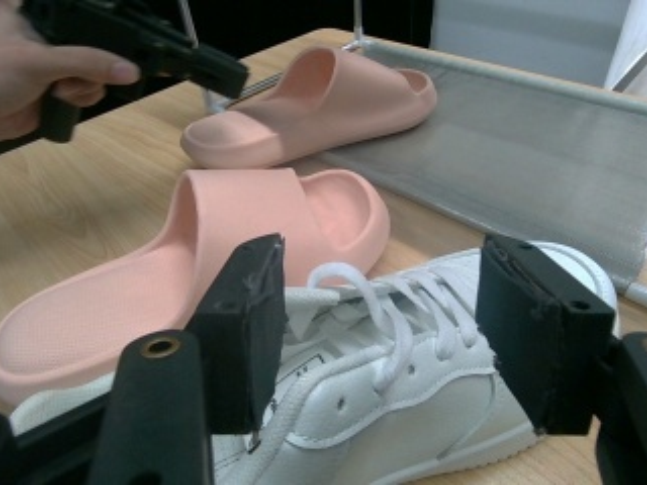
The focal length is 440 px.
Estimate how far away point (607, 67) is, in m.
1.513
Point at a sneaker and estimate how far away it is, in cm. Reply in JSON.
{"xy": [395, 411], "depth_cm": 14.6}
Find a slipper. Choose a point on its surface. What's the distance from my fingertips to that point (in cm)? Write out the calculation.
Where the fingertips would meet: at (379, 267), depth: about 11.2 cm
Slipper: at (340, 102), depth: about 40.0 cm
Ahead = object depth - fingertip depth = 40.0 - 11.2 = 28.8 cm
Right of the fingertips: about -1.2 cm
Down from the fingertips: about -13.3 cm
Total distance = sqrt(ahead^2 + right^2 + down^2) = sqrt(28.8^2 + (-1.2)^2 + (-13.3)^2) = 31.7 cm
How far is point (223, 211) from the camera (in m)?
0.248
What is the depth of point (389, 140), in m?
0.431
